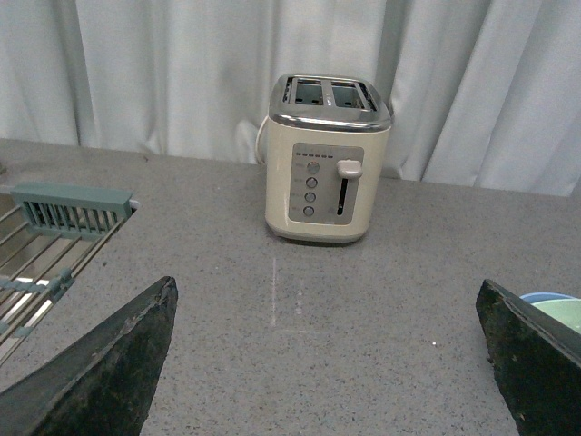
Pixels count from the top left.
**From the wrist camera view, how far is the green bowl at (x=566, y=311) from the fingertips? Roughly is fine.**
384 millimetres

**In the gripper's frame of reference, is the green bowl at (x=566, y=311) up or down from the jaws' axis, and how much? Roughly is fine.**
down: 193 millimetres

